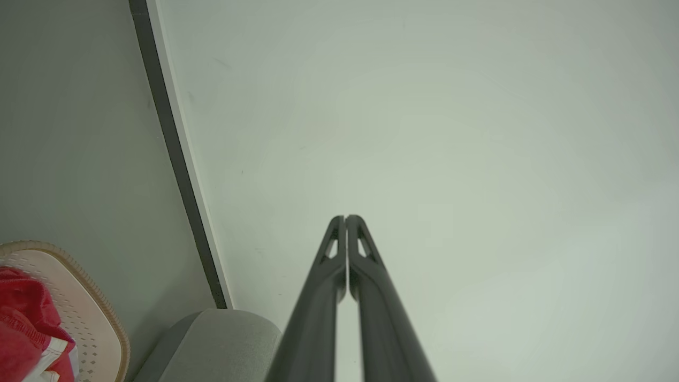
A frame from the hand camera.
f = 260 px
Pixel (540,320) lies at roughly 96.0 centimeters from the camera.
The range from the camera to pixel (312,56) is 62.4 centimeters.
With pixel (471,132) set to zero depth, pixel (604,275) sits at 16.4 centimeters.
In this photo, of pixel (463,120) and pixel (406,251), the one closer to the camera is pixel (463,120).
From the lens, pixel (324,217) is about 80.7 centimeters away.
